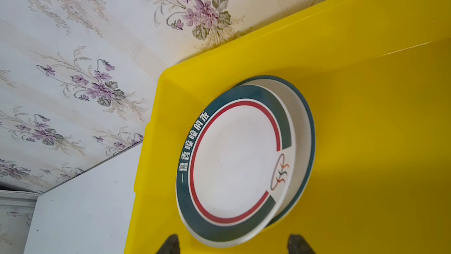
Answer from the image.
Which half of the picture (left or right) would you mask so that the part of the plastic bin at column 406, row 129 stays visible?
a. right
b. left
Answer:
b
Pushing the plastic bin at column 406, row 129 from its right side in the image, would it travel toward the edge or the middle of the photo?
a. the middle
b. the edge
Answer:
a
